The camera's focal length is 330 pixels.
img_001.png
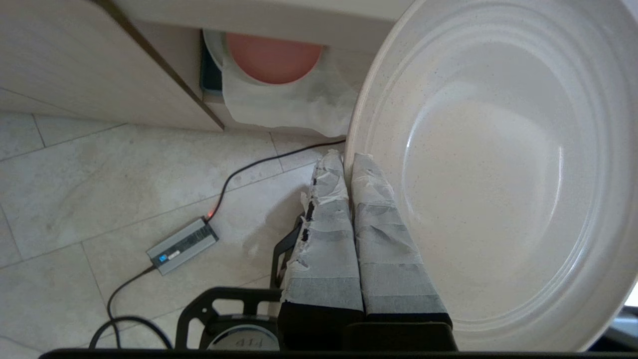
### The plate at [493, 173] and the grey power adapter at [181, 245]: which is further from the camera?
the grey power adapter

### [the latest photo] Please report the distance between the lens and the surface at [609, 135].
about 0.185 m

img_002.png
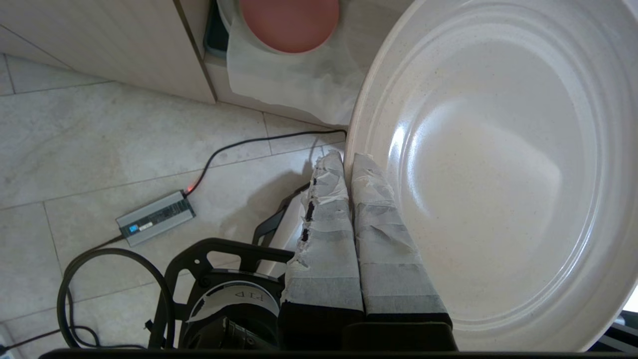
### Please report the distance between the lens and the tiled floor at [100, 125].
about 1.039 m

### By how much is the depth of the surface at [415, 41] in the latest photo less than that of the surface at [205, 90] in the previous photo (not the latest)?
0.548 m

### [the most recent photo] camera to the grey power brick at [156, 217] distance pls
about 1.048 m

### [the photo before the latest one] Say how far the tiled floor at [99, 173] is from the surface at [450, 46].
about 1.257 m

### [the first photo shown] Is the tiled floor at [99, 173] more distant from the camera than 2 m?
no

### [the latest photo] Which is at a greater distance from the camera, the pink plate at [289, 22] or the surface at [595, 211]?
the pink plate at [289, 22]

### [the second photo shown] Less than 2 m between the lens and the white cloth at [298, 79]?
yes

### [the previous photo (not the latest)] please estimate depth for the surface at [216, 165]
about 1.158 m

